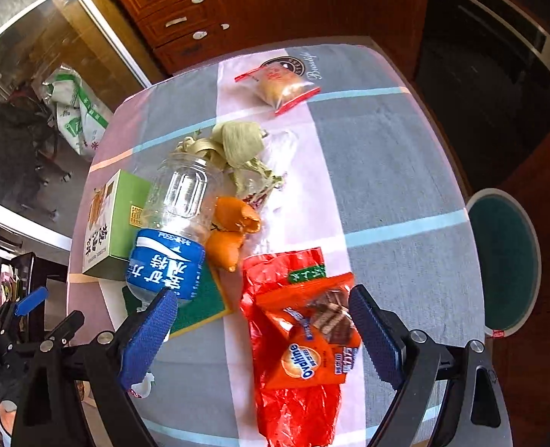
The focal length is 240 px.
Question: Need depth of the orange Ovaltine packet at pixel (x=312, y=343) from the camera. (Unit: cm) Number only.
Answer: 16.1

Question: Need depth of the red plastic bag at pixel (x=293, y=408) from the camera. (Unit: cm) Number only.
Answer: 16.8

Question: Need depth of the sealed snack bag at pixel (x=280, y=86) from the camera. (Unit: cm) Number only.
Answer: 27.9

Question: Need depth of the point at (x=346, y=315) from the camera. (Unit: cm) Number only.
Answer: 15.7

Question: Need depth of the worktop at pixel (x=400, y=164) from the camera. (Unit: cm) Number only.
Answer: 24.3

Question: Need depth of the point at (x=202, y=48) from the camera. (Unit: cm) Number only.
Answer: 101.0

